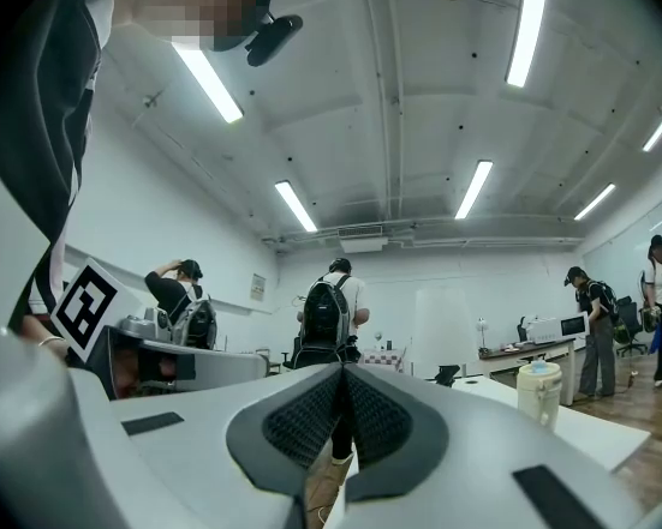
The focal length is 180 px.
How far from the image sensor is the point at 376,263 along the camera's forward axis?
390.7 cm

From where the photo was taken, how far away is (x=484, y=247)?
3321 millimetres

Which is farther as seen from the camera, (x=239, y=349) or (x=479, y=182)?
(x=239, y=349)

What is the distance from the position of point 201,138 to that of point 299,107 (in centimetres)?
140.9

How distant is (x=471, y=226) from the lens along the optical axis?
337.7 centimetres

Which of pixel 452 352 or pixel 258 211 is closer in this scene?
pixel 452 352

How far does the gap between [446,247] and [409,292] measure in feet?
4.492

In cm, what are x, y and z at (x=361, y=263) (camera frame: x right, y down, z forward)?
(66.9, -2.8, 400.9)

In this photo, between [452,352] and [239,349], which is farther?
[239,349]

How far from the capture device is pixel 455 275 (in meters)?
3.343

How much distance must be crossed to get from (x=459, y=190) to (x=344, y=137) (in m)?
2.451

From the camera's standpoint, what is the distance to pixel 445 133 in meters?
1.979

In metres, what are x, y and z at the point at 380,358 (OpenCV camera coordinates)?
(0.606, 1.177, 2.066)

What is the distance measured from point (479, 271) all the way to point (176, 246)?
543.6 centimetres

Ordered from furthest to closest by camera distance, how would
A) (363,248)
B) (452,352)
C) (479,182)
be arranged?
(363,248) → (479,182) → (452,352)

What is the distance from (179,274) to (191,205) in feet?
5.477

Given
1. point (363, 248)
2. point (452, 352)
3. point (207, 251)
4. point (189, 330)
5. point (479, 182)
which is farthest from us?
point (363, 248)

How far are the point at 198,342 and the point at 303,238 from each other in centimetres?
286.4

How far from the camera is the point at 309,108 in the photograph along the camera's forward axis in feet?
5.837

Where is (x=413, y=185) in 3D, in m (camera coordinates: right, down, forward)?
(1.485, -1.456, 2.960)

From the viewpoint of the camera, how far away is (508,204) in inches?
116.53

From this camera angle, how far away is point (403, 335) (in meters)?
3.242

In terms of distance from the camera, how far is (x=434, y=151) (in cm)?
228.1
